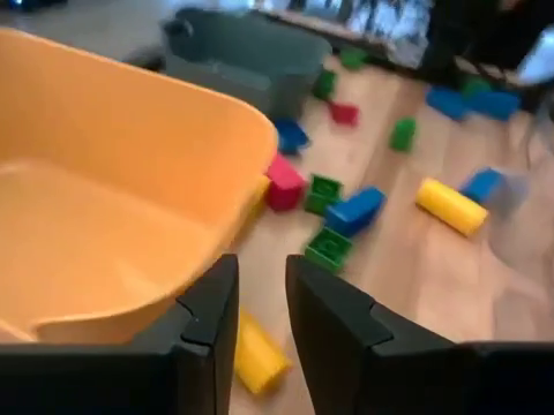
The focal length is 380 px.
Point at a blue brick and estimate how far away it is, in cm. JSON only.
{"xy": [351, 214], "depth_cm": 32.1}
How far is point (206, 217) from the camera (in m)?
0.319
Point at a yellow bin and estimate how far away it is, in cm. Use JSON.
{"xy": [55, 182], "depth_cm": 34.9}
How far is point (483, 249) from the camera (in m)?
0.355
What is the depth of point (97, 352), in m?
0.036
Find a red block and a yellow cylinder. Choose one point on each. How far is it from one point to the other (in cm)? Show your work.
Red block: at (286, 188), depth ≈ 34.5 cm
Yellow cylinder: at (443, 202), depth ≈ 36.7 cm
Difference in the image plane ≈ 16.0 cm
Depth difference = 36.7 - 34.5 = 2.2 cm
Straight-line distance = √(difference in the image plane² + depth difference²) = √(16.0² + 2.2²) = 16.2 cm
